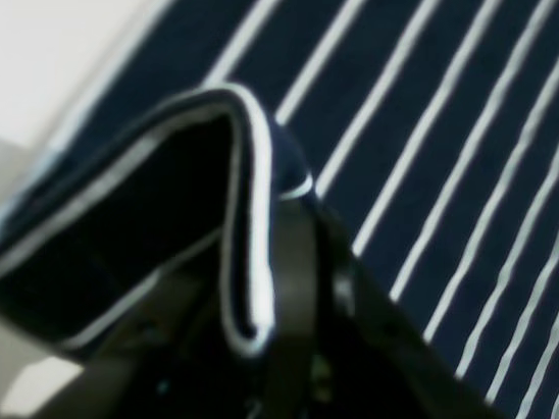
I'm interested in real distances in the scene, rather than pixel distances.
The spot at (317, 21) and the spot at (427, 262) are 10.5 centimetres apart.
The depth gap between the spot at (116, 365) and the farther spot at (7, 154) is 8.3 centimetres.
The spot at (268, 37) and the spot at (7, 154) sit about 9.3 centimetres from each other.
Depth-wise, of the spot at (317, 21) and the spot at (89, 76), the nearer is the spot at (89, 76).
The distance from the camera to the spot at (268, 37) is 19.7 centimetres.
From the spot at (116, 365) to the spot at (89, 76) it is 12.0 centimetres.
